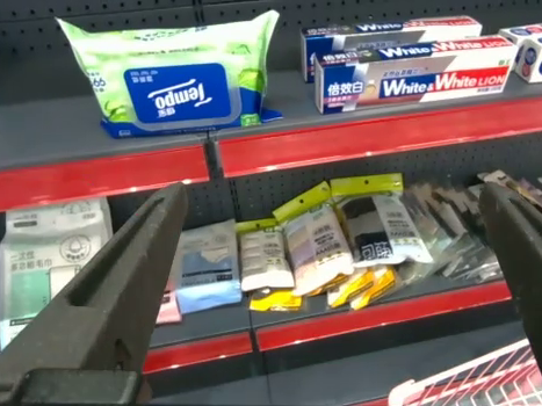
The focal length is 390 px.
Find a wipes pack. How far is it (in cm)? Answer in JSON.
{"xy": [170, 75], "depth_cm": 37.0}
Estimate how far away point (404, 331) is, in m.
0.999
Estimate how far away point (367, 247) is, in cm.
69.3
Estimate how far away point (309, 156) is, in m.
0.424
